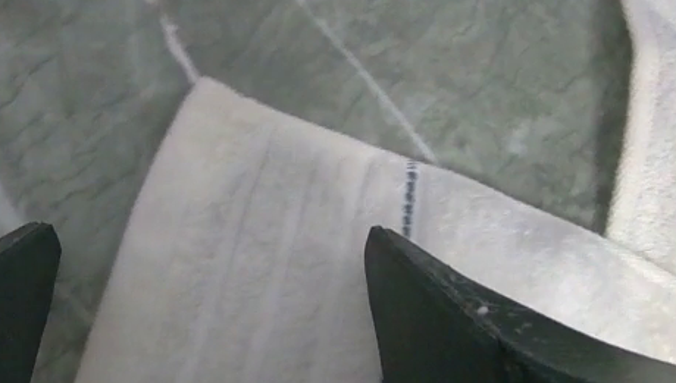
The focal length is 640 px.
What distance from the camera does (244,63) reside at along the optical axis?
0.17m

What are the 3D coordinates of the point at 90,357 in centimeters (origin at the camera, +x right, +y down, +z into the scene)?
(-6.0, 4.1, 14.9)

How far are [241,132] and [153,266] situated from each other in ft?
0.14

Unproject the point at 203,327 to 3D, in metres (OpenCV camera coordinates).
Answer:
(-0.035, 0.035, 0.160)

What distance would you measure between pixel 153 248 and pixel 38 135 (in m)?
0.04

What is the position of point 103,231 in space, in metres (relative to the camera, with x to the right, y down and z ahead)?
(-0.059, 0.010, 0.153)

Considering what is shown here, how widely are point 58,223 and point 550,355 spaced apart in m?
0.12

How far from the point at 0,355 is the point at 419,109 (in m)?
0.13

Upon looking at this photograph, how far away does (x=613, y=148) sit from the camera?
211 millimetres

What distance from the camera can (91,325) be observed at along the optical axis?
5.89 inches

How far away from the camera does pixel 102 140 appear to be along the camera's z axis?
15.5 cm

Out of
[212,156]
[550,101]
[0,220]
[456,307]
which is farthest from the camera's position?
[550,101]

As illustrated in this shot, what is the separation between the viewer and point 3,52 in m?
0.15

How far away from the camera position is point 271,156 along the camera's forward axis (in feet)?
0.56

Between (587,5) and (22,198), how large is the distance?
18.0 cm

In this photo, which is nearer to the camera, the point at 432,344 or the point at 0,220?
the point at 432,344

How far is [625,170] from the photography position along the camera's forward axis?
206mm

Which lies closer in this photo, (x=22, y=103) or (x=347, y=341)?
(x=22, y=103)

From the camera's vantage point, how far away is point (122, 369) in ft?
0.50

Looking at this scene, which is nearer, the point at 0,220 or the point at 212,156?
the point at 0,220

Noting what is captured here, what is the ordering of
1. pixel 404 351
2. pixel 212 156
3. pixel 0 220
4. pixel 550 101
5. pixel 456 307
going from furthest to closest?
pixel 550 101 > pixel 212 156 > pixel 0 220 > pixel 404 351 > pixel 456 307

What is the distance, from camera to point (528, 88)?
7.95 inches

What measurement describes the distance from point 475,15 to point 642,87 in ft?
0.18
